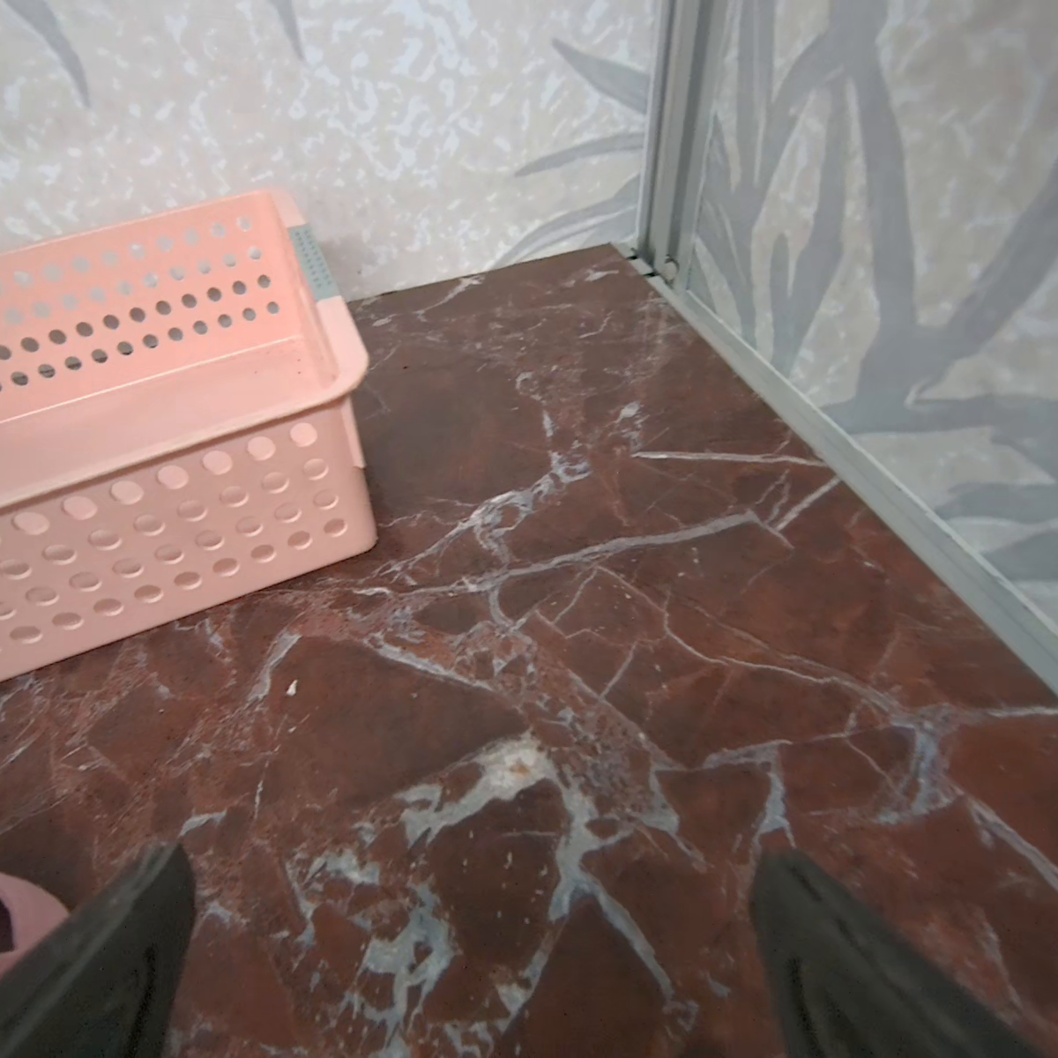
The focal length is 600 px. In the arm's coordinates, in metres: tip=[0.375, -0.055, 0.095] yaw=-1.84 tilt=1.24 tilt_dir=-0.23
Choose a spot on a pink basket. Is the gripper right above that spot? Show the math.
Pink basket: pixel (7, 587)
Where the gripper would land: (508, 986)
Error right in the image ≈ -0.169 m
Error up in the image ≈ 0.101 m
Image right, in the arm's axes = (cos(yaw), sin(yaw)) = (cos(-1.84), sin(-1.84)) = (-0.266, -0.964)
Image up, in the arm's axes = (-sin(yaw), cos(yaw)) = (0.964, -0.266)
Move = error right × image right + error up × image up = -0.169 × (-0.266, -0.964) + 0.101 × (0.964, -0.266) = (0.142, 0.136) m
Target = tip + move = (0.375, -0.055) + (0.142, 0.136) = (0.517, 0.081) m
Distance to move = √(0.142² + 0.136²) = 0.197 m
Lined up (within 0.02 m)? 0.197 ≥ 0.02, so no
